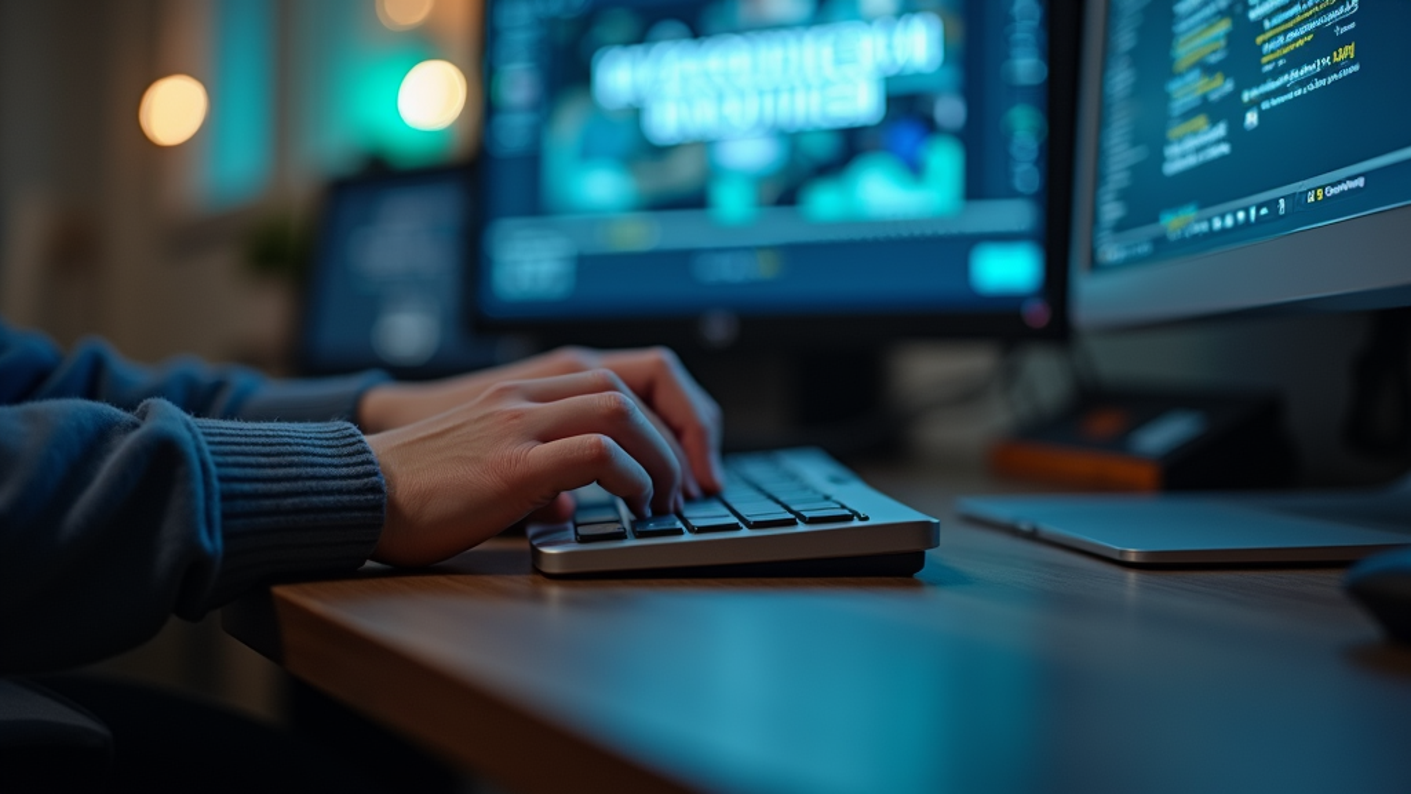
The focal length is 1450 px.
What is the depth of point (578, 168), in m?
1.111
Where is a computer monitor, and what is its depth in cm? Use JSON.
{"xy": [393, 277], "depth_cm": 137.6}
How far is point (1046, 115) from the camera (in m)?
0.990
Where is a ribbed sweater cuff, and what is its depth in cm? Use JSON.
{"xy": [292, 501], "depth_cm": 56.8}
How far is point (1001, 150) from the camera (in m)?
0.990
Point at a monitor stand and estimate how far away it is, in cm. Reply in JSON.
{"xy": [802, 400], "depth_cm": 120.7}
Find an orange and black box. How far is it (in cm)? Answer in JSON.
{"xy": [1155, 444], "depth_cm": 86.2}
